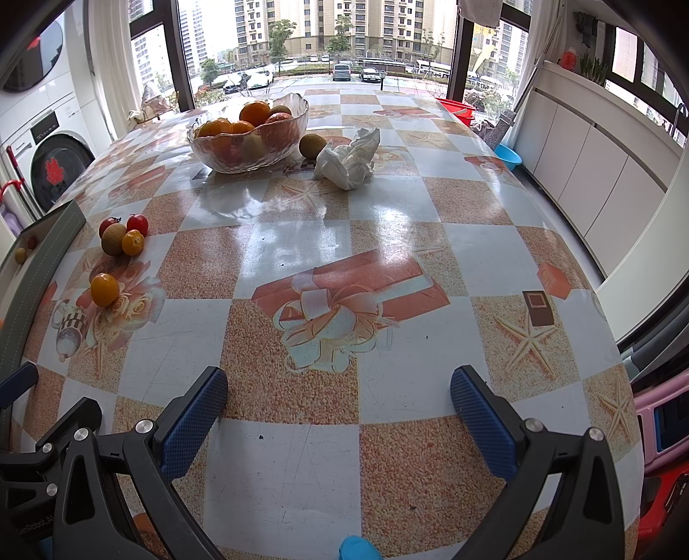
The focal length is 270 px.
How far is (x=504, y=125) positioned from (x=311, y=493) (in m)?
1.82

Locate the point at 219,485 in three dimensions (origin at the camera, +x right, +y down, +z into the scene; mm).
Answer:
(-50, 82, 83)

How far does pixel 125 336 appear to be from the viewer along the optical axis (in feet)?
0.40

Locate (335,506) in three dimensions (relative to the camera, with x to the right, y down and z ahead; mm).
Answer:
(-1, 84, 81)

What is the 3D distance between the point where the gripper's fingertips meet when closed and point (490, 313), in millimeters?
88

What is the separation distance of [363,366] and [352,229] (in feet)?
0.30

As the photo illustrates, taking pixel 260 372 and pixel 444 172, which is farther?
pixel 444 172

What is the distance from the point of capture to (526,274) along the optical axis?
0.471ft

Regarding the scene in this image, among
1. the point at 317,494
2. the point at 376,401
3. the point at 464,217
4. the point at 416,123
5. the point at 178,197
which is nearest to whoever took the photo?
the point at 317,494

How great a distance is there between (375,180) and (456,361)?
0.510 ft

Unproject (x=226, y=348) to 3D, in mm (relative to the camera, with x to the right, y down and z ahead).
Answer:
(-55, 27, 121)

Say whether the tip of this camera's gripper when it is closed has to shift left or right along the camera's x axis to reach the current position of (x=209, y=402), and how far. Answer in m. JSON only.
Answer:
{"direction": "left", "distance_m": 0.051}

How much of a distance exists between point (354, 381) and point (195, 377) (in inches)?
3.03

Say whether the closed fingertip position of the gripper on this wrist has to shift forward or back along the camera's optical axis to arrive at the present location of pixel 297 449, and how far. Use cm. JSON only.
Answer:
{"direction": "back", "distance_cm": 3.4}

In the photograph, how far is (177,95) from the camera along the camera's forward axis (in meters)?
1.07

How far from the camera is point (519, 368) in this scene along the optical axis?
0.361 ft

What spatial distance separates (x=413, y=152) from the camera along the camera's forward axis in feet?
0.78

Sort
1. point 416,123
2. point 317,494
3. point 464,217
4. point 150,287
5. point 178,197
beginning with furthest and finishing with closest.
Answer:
point 416,123, point 178,197, point 464,217, point 150,287, point 317,494

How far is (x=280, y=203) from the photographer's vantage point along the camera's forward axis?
0.19m

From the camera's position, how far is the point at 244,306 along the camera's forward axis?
0.442 ft

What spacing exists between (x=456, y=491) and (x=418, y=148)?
291mm

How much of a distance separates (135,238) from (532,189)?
1831 mm

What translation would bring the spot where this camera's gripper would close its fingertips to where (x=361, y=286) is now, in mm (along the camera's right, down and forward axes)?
(12, -41, 13)

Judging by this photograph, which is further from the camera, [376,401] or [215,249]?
[215,249]

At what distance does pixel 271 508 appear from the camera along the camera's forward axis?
7.9cm

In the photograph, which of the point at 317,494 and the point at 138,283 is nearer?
the point at 317,494

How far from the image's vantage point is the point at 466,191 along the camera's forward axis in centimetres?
19.7
